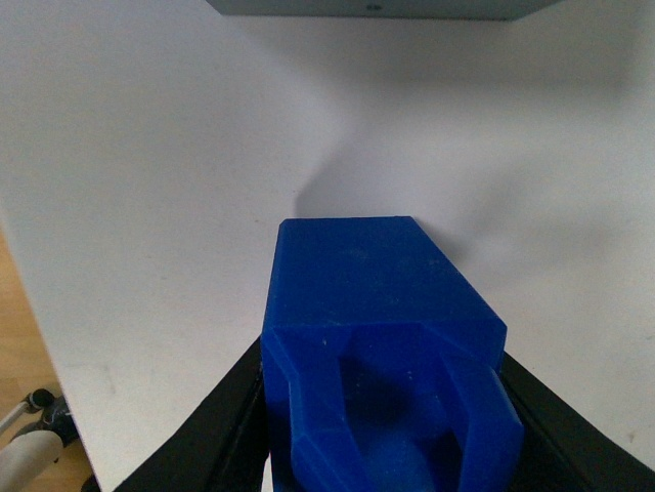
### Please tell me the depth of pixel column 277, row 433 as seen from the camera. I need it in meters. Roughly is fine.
0.07 m

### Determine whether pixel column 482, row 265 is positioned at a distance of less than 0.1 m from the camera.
no

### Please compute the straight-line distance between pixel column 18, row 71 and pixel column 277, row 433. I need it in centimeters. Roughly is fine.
13 cm

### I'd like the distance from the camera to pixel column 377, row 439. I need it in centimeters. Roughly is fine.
7 cm

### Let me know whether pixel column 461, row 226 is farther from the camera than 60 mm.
yes

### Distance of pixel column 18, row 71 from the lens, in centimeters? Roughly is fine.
12 cm

